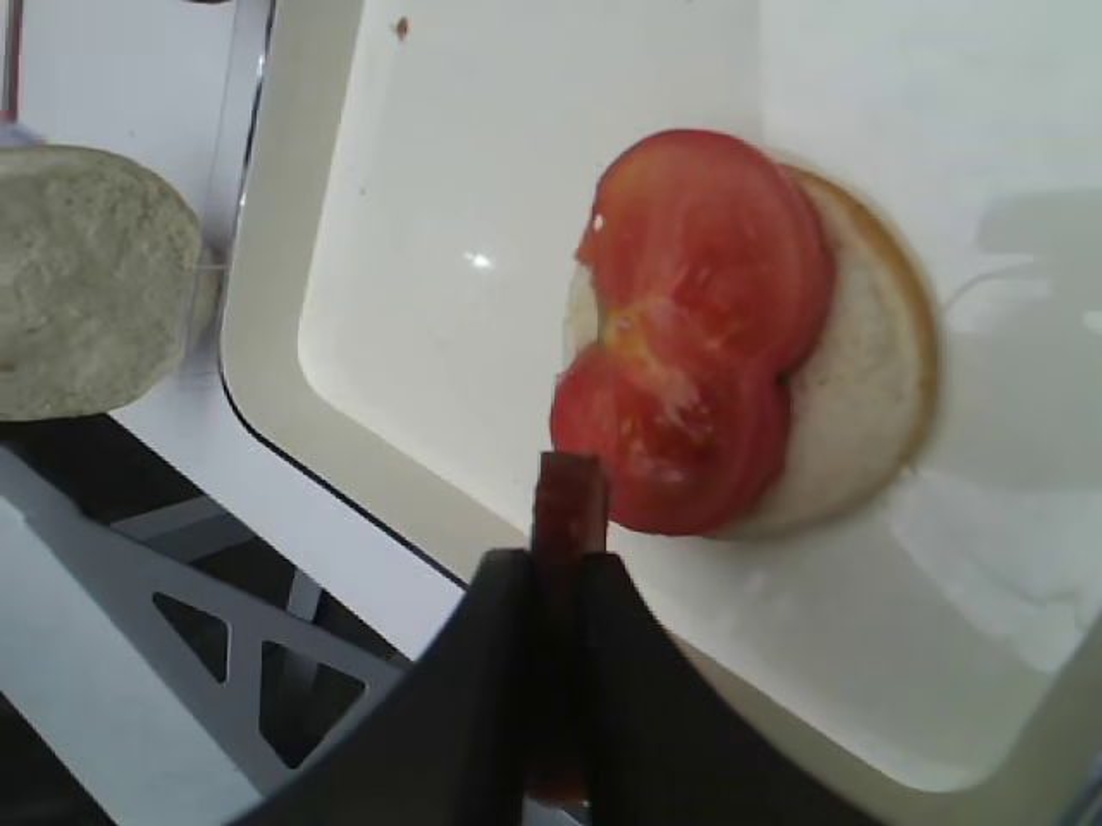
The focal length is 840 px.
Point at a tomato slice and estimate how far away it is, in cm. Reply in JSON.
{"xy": [686, 446], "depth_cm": 18.8}
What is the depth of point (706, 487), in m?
0.186
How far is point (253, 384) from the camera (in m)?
0.274
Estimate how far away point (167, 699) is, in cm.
40.4
